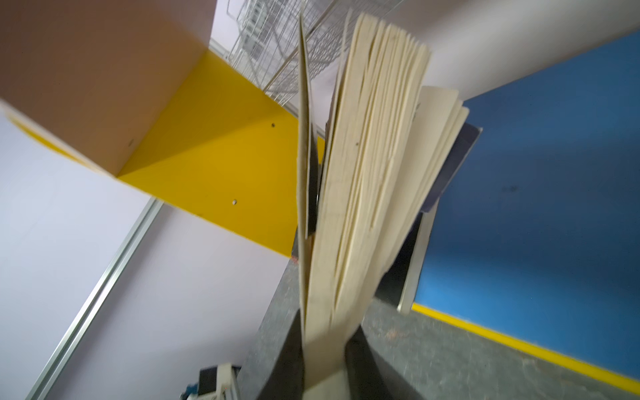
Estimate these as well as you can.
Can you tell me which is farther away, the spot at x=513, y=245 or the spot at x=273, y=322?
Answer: The spot at x=273, y=322
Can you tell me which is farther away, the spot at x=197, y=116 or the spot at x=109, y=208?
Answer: The spot at x=109, y=208
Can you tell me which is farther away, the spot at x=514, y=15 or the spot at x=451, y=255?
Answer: The spot at x=514, y=15
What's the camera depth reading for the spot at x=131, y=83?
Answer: 17.2 centimeters
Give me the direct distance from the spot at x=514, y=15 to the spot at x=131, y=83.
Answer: 42.1 centimeters
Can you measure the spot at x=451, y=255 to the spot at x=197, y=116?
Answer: 32.7 centimeters
